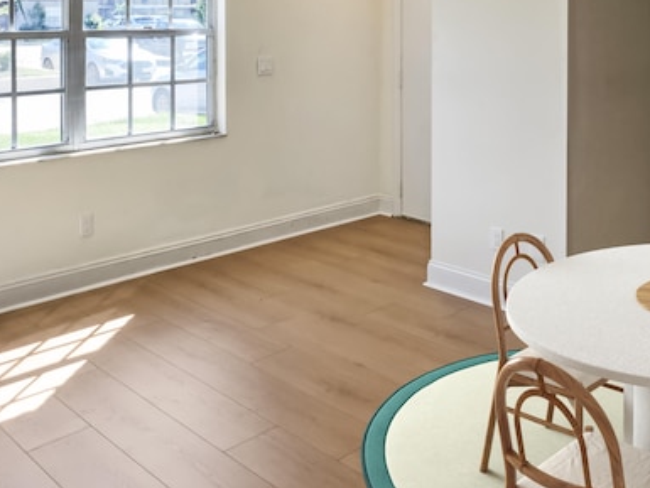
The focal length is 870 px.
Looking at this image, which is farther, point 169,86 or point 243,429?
point 169,86

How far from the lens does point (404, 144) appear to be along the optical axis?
21.3 feet

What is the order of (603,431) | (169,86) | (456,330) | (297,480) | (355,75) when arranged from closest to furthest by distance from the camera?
(603,431) < (297,480) < (456,330) < (169,86) < (355,75)

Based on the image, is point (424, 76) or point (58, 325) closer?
point (58, 325)

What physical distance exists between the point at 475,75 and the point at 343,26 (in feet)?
6.40

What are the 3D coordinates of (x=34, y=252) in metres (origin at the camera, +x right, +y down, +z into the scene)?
(-1.56, 0.04, 4.84)

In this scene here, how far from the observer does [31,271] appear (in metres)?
4.85

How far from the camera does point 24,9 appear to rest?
4683 millimetres

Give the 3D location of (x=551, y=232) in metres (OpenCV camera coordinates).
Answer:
(1.14, -0.06, 4.31)

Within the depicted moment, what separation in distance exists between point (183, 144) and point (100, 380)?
1971 millimetres

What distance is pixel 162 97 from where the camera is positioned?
17.7 ft

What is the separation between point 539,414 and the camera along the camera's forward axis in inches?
130

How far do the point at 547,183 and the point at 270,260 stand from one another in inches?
78.1

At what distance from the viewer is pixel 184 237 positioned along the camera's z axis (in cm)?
553

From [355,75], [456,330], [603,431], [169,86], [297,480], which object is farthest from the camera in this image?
[355,75]

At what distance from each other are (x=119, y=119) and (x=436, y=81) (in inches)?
74.5

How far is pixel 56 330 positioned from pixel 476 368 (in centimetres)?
210

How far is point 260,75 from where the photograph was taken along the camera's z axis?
18.9ft

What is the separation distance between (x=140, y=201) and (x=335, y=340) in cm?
174

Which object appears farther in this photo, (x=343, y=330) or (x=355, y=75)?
(x=355, y=75)

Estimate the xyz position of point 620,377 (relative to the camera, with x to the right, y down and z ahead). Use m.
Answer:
(0.67, 0.30, 1.96)

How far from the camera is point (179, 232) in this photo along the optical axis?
550 cm

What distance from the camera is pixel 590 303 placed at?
7.89 ft
